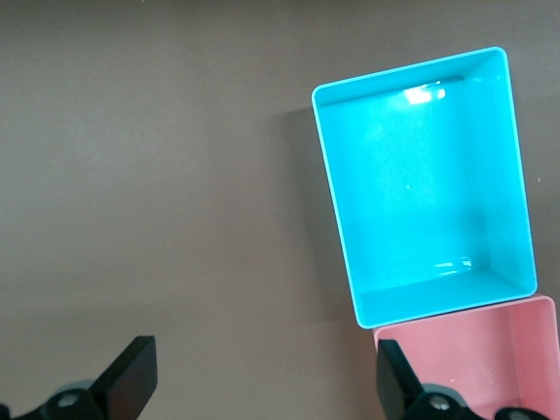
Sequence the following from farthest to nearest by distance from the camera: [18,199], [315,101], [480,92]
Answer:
[18,199] → [480,92] → [315,101]

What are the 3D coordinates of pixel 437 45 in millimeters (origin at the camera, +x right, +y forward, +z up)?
(232, 541, 242)

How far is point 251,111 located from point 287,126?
0.191 ft

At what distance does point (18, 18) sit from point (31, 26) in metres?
0.023

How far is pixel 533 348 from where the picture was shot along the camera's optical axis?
53.3 cm

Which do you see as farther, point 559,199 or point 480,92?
point 559,199

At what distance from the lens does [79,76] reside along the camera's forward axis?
577 mm

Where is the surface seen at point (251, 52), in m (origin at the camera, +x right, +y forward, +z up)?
(-0.041, 0.558, 0.233)

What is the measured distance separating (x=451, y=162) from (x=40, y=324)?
706mm

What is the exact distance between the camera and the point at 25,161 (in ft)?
1.959

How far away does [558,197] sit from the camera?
1.825 feet

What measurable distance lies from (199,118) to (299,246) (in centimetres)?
24.8

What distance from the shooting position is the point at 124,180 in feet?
1.942

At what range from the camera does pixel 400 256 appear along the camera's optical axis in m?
0.582

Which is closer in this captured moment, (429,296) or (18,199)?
(429,296)

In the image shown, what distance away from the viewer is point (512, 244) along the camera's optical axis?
500 mm

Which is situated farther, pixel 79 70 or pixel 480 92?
pixel 79 70

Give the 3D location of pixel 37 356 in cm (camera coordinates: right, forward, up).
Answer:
(-40.1, 63.4, -24.2)

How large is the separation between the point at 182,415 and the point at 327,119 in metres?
0.539

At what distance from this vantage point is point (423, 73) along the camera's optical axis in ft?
1.585

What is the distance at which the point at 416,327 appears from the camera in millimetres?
588

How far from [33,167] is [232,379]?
46.2 centimetres

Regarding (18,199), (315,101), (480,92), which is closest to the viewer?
(315,101)
